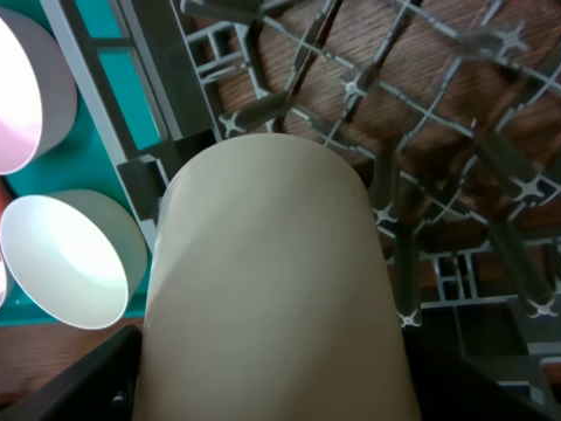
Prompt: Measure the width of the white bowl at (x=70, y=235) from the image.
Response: About 120 mm

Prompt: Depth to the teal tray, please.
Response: About 310 mm

